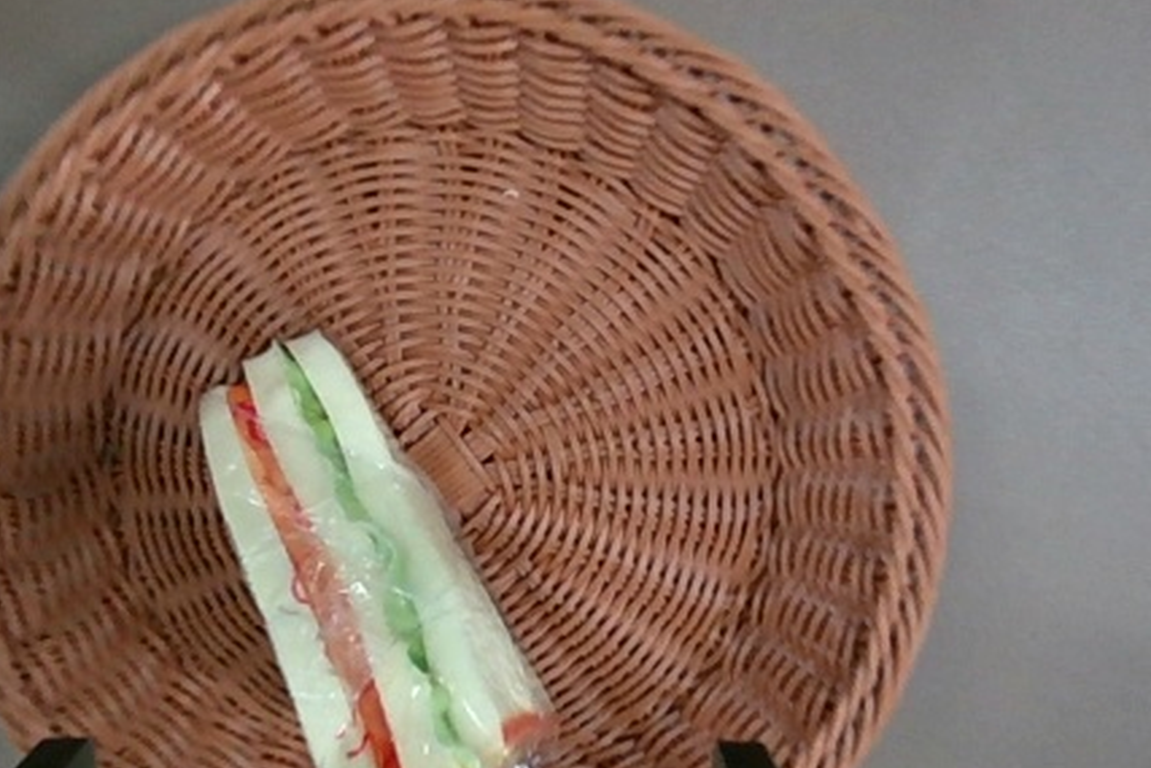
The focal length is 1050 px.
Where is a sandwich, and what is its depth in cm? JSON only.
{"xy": [419, 704], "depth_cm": 24.1}
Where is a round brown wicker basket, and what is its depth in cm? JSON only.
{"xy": [605, 281], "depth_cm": 32.0}
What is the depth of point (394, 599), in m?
0.260
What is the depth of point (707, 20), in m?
0.324
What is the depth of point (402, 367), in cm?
32.8
